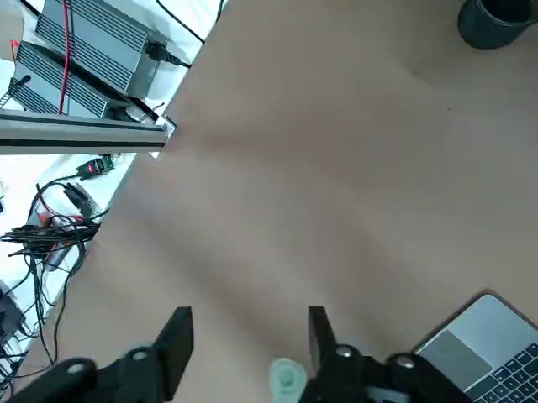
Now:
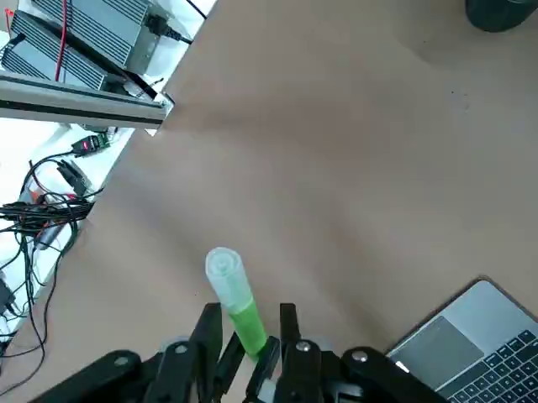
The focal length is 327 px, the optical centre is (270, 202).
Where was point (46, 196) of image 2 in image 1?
[54, 218]
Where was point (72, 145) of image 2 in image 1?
[77, 168]
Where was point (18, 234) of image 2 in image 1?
[27, 257]
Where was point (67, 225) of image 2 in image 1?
[75, 246]
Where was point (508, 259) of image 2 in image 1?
[512, 273]
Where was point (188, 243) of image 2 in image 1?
[194, 262]
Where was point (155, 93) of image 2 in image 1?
[157, 116]
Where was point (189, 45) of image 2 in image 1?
[188, 69]
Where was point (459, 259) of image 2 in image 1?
[462, 273]
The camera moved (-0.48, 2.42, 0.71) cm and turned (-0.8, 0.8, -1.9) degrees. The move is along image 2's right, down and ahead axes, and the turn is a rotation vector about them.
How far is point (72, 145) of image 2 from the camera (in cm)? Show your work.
In image 1: (77, 168)
Lens distortion: small
Corrected for the turn = (77, 168) rotated by (0.8, -0.8, 1.9) degrees = (72, 157)
Parallax in y = 157 - 145 = 12 px
Pixels from centre = 157 - 202 = -45 px
Depth = (focal length * move down - pixels from centre * move ahead) / parallax = (327 * 2.42 - (-45) * 0.71) / 12 = (791.34 - (-31.95)) / 12 = 823.29 / 12 = 68.6 cm
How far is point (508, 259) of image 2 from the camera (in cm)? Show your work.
In image 1: (512, 273)
Lens distortion: small
Corrected for the turn = (512, 273) rotated by (0.8, -0.8, 1.9) degrees = (502, 275)
Parallax in y = 275 - 259 = 16 px
Pixels from centre = 275 - 202 = 73 px
Depth = (focal length * move down - pixels from centre * move ahead) / parallax = (327 * 2.42 - 73 * 0.71) / 16 = (791.34 - 51.83) / 16 = 739.51 / 16 = 46.2 cm
